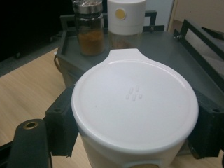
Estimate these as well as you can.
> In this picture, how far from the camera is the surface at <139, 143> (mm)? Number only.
60
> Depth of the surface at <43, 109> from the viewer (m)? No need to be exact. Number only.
0.41
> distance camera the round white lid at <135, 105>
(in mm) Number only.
74
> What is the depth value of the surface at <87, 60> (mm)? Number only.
320
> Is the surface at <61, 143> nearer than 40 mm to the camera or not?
Nope
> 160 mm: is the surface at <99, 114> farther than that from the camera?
Nope
